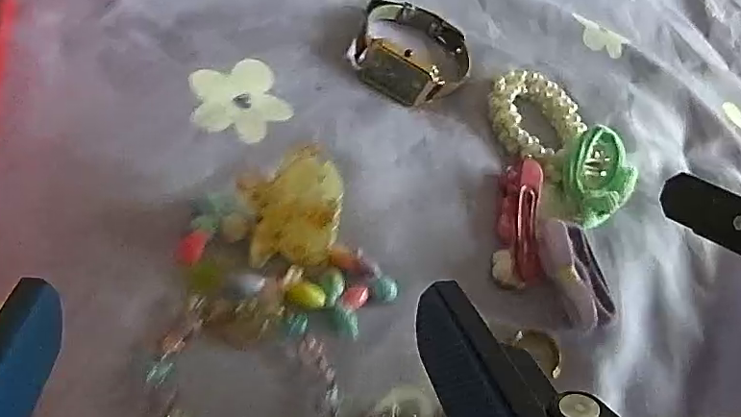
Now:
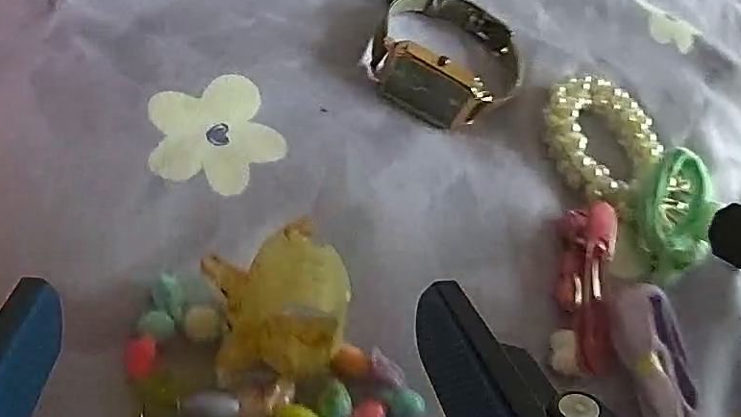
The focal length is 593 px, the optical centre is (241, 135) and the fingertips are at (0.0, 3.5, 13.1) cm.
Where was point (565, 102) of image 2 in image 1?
[505, 89]
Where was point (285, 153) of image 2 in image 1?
[292, 115]
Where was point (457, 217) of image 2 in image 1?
[419, 167]
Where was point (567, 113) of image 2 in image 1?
[506, 97]
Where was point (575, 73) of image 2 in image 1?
[515, 69]
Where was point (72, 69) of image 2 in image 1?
[130, 52]
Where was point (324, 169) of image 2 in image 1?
[320, 128]
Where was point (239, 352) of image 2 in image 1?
[263, 247]
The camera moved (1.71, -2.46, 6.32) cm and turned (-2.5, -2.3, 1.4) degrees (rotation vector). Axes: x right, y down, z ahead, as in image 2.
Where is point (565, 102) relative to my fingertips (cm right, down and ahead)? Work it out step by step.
Match in image 1: (505, 89)
Lens distortion: significant, but it mostly cancels in the depth
With the camera's turn undone = (505, 89) rotated by (2.5, 2.3, -1.4) degrees = (534, 55)
Shift in y = 55 − 102 = -47 px
Pixels from centre = 55 − 135 = -80 px
Depth = (focal length × move down − pixels from centre × move ahead) ÷ shift = (593 × (-2.46) − (-80) × 6.32) ÷ (-47) = (-1458.78 − (-505.6)) ÷ (-47) = -953.18 ÷ (-47) = 20.3 cm
Right of the camera ≈ 12.4 cm
Down from the camera ≈ -1.3 cm
Offset = (right, down, depth) − fingertips = (12.4, -1.3, 20.3) − (0.0, 3.5, 13.1) = (12.4, -4.8, 7.2) cm
Between the fingers? no
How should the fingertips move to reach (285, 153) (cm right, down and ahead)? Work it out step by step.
Match in image 1: (292, 115)
Lens distortion: small
With the camera's turn undone = (292, 115) rotated by (2.5, 2.3, -1.4) degrees = (315, 87)
Shift in y = 87 − 153 = -66 px
Pixels from centre = 87 − 135 = -48 px
Depth = (focal length × move down − pixels from centre × move ahead) ÷ shift = (593 × (-2.46) − (-48) × 6.32) ÷ (-66) = (-1458.78 − (-303.36)) ÷ (-66) = -1155.42 ÷ (-66) = 17.5 cm
Right of the camera = (x − centre x) × depth ÷ focal length = (285 − 241) × 17.5 ÷ 593 = 1.3 cm
Down from the camera = (y − centre y) × depth ÷ focal length = (153 − 135) × 17.5 ÷ 593 = 0.5 cm
Offset = (right, down, depth) − fingertips = (1.3, 0.5, 17.5) − (0.0, 3.5, 13.1) = (1.3, -3.0, 4.4) cm
Between the fingers? no
